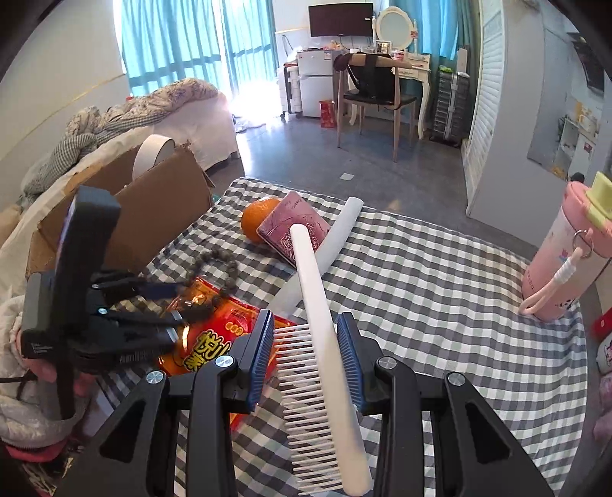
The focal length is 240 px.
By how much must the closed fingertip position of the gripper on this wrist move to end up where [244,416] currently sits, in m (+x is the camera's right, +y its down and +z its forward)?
(-0.047, 0.085, 0.016)

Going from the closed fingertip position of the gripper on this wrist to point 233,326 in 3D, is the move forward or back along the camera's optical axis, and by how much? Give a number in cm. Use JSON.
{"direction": "forward", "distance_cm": 6.5}

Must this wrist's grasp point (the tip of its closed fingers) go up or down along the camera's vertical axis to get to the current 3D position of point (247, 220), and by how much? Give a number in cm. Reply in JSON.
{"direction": "up", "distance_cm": 7.7}

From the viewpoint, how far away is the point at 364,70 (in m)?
1.047

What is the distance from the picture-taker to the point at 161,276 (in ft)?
0.798

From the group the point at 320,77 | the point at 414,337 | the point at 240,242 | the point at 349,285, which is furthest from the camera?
the point at 320,77

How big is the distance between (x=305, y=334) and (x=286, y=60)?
3.181 meters

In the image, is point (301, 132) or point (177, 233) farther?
point (301, 132)

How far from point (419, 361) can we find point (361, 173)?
54.27 inches

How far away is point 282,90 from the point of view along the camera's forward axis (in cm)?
218.2

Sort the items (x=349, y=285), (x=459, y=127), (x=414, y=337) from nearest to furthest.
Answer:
(x=414, y=337) < (x=349, y=285) < (x=459, y=127)

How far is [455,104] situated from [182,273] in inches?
89.74

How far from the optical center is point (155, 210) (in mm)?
249

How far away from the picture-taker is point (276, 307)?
211mm

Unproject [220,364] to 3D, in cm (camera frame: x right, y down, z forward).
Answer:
(-2.9, 3.7, 7.0)

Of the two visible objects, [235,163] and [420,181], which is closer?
[420,181]

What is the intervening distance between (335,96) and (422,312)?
247.0cm

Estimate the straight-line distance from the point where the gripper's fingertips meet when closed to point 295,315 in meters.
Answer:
0.079

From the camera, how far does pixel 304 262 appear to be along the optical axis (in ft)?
0.472

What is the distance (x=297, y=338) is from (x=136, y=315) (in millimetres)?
121

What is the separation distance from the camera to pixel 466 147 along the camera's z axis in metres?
1.443

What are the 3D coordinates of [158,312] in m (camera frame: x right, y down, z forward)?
(-0.157, 0.059, 0.213)

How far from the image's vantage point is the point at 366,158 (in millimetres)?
1517

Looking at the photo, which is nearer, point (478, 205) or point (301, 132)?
point (478, 205)

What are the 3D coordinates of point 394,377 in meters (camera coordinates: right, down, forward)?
(0.029, 0.039, 0.066)

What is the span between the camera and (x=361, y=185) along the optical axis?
4.206ft

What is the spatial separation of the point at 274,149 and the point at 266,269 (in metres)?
1.761
